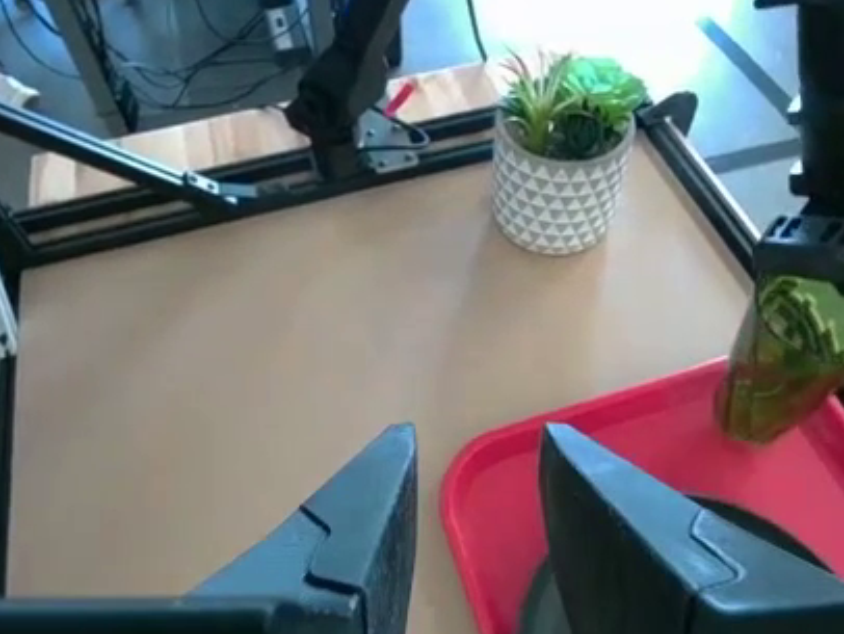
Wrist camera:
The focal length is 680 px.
Which of the two gets the smaller horizontal pixel coordinate, the cup or the green plant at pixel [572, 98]?
a: the green plant
b: the cup
a
After flipping this image so top swaps with bottom, is the green plant on the left or right?
a: right
b: left
a
To bring the camera into contact with one of the green plant or the cup, which needs less travel?
a: the green plant
b: the cup
b
